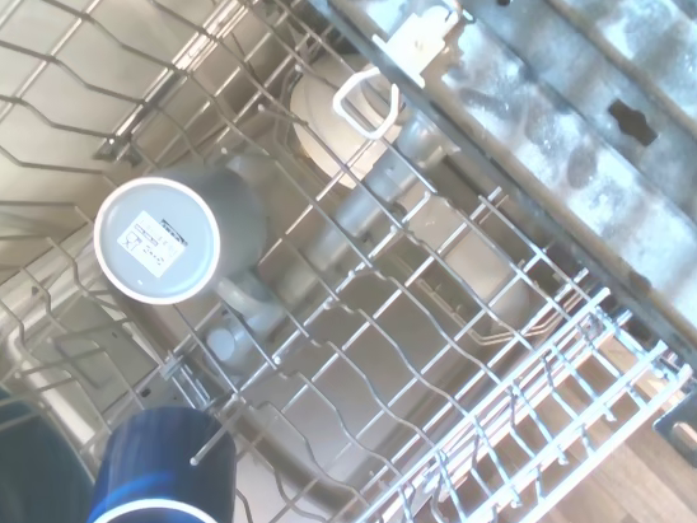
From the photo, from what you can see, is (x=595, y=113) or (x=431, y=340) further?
(x=431, y=340)

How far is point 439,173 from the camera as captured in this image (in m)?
0.51

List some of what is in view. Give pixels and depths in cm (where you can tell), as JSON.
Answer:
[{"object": "wire rack", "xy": [468, 373]}, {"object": "mug cup", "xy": [164, 242], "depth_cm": 45.2}, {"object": "blue-lined cup", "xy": [157, 512]}]

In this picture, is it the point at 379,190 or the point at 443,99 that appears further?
the point at 379,190

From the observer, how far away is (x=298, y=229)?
54.0 centimetres

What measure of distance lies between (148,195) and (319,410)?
210mm

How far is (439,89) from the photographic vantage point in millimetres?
292

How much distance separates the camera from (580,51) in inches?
11.02

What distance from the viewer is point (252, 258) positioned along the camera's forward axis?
1.663 feet

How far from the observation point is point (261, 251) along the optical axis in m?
0.52

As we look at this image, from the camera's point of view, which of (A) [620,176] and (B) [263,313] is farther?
(B) [263,313]

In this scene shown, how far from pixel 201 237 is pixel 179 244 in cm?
1.4

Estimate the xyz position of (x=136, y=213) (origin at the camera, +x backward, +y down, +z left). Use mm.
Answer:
(-453, -28, 124)

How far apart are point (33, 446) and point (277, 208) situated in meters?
0.24

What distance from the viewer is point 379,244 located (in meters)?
0.52

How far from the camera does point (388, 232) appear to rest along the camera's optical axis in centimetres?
52.3

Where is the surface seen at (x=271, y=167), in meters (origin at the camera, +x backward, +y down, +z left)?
(-0.544, -0.067, 0.055)

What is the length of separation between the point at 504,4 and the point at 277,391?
353mm
